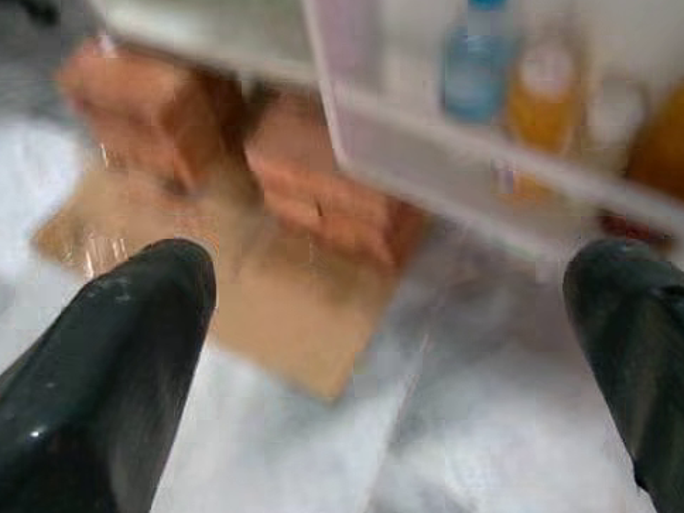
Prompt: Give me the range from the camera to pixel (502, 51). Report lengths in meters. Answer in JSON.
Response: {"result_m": 0.444}

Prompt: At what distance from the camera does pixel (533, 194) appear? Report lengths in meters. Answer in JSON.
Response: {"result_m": 0.524}

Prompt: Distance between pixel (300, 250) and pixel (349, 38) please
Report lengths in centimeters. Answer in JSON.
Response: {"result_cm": 46.2}

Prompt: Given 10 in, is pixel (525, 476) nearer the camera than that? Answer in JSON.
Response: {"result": false}

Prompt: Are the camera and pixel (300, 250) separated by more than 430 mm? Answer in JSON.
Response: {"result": true}

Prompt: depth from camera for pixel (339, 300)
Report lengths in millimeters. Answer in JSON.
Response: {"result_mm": 861}

